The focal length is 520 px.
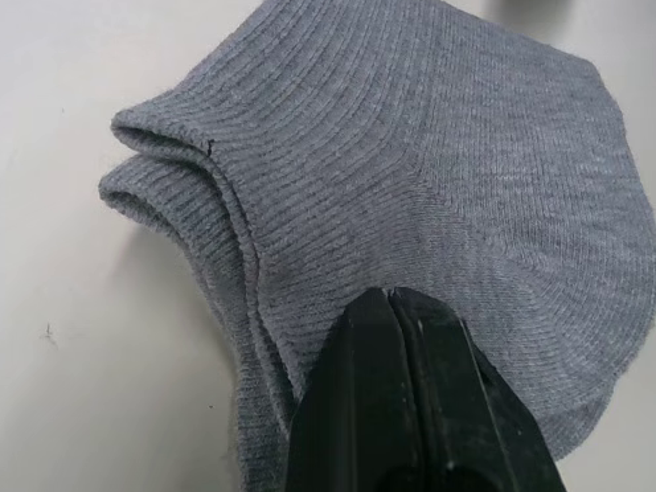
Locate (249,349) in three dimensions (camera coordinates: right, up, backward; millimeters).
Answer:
(-13, -17, -85)

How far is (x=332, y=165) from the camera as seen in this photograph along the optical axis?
0.10 m

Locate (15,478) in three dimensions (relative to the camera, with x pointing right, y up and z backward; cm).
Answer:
(-5.8, -4.3, -9.7)

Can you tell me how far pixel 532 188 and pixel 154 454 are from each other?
3.70 inches

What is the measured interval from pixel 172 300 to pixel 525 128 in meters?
0.09

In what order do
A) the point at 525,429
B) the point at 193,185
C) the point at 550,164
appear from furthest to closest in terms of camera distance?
the point at 550,164, the point at 193,185, the point at 525,429

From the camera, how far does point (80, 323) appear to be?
0.362 ft

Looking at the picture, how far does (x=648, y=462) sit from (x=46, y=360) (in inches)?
4.93

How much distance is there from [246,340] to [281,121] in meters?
0.04

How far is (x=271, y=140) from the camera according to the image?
0.10 metres

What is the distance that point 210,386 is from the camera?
0.338 ft

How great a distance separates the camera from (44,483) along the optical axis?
9.6 centimetres

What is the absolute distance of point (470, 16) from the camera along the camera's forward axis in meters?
0.13

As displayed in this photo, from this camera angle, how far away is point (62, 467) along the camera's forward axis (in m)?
0.10

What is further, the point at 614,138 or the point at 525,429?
the point at 614,138

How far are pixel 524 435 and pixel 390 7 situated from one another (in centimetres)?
10.2

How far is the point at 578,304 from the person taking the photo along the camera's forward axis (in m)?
0.10

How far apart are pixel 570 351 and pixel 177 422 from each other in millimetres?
76

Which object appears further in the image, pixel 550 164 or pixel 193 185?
pixel 550 164

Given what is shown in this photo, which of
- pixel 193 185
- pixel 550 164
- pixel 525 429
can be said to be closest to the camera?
pixel 525 429

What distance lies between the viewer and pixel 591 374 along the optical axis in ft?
0.31

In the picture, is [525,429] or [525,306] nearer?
[525,429]

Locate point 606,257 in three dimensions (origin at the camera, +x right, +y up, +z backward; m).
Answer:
(0.058, -0.002, -0.106)
